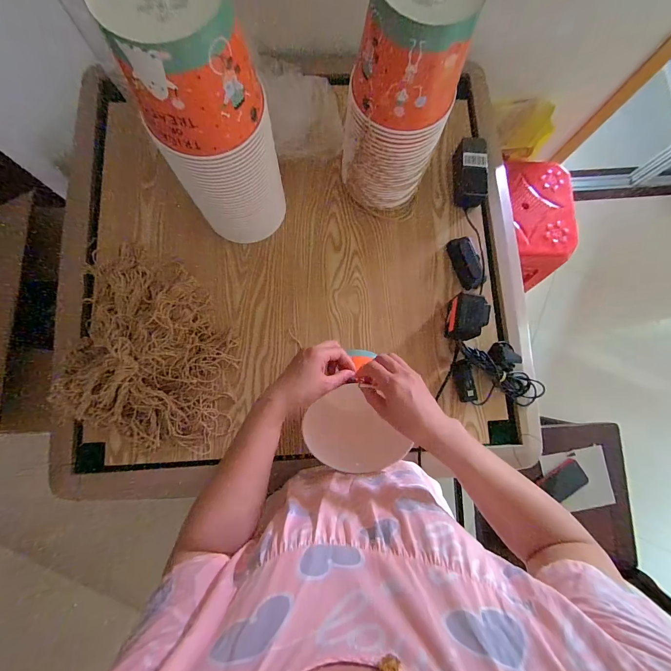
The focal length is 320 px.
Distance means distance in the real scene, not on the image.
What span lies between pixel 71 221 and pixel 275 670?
0.80 m

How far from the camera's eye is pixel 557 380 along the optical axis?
1.89 m

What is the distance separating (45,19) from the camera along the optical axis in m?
0.74

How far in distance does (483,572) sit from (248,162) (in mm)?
620

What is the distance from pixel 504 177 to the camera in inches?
29.07

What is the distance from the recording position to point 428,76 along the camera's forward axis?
41.4 cm

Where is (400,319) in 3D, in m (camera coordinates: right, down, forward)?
(0.132, -0.032, 0.655)

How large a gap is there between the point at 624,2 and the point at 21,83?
1.60 meters

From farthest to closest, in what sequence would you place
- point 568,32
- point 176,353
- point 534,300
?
1. point 534,300
2. point 568,32
3. point 176,353

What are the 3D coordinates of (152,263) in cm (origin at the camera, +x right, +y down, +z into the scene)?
(-36.0, -14.2, 63.7)

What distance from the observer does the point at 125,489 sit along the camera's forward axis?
2.213 ft

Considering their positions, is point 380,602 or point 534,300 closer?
point 380,602

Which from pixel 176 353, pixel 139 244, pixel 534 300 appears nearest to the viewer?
pixel 176 353

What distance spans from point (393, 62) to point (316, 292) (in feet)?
1.22

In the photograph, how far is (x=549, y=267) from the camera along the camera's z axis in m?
0.95

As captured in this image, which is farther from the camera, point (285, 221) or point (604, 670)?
point (285, 221)

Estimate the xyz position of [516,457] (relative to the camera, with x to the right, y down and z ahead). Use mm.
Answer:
(347, 234, 621)

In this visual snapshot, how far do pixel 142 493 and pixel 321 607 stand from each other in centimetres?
60.9

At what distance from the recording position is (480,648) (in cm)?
21.5

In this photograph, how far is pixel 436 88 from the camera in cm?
43.1

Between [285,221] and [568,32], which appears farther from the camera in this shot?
[568,32]

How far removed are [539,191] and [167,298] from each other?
1.00 meters

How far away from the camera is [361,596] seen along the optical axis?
0.26 metres
